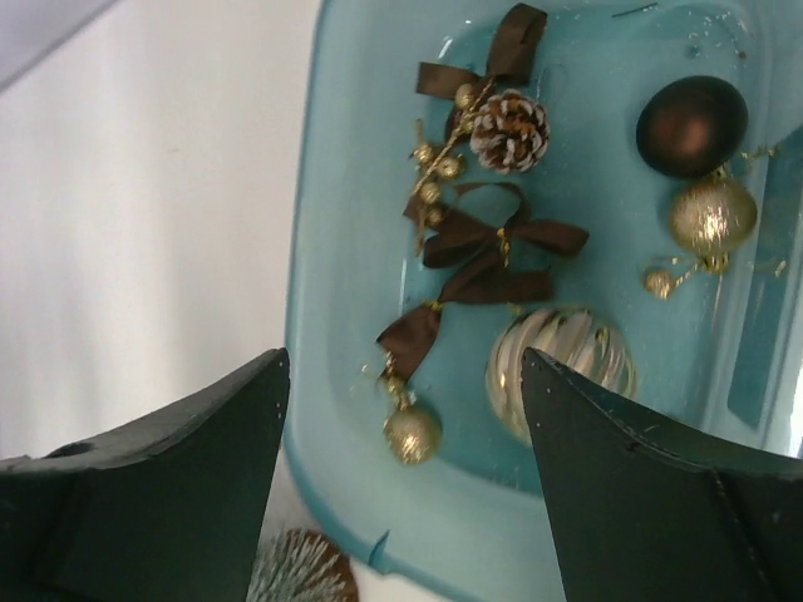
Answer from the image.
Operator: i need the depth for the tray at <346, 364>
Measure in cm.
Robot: Roughly 38.8 centimeters from the viewpoint.
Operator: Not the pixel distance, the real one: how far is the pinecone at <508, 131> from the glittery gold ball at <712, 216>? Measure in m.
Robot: roughly 0.112 meters
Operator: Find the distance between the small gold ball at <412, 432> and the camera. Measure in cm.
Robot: I'd say 32.9 centimeters.
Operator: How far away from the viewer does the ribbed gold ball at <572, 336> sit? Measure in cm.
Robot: 24.3 centimeters.
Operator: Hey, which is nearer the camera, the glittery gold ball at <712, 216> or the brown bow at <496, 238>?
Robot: That's the glittery gold ball.
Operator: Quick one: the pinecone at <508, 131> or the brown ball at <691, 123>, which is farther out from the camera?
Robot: The pinecone is further away.
